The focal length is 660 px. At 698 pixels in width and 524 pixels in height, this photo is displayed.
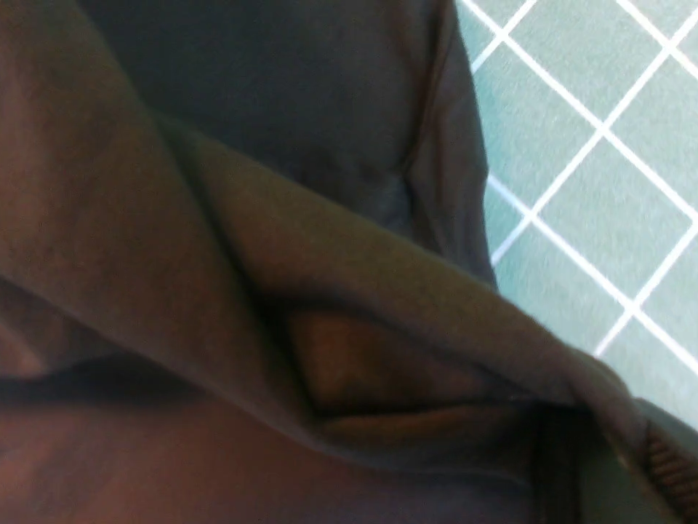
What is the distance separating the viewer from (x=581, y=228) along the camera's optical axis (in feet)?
0.774

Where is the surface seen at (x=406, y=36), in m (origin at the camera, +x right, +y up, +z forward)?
(0.020, 0.077, 0.228)

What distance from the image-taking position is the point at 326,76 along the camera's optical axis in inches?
8.81

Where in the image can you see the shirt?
[99, 219]

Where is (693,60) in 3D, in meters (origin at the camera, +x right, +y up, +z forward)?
(0.128, 0.075, 0.245)

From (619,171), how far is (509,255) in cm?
5.2

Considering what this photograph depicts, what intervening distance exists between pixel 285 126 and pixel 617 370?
5.68 inches

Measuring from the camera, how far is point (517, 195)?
23.4cm

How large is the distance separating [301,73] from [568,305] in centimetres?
12.3

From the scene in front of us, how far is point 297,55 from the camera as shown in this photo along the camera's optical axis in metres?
0.223

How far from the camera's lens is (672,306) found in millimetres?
238

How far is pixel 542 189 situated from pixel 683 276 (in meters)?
0.061

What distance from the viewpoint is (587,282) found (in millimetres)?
235

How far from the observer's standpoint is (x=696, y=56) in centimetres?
24.5

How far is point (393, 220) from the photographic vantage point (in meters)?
0.224
